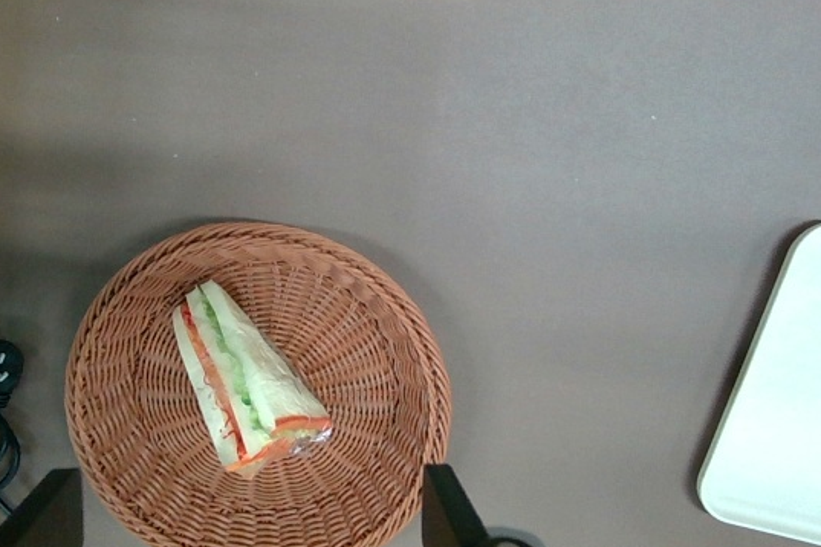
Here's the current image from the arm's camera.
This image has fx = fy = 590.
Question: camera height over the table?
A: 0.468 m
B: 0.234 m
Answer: A: 0.468 m

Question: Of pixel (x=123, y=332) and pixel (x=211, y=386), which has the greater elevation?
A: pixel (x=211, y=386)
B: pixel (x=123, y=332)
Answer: A: pixel (x=211, y=386)

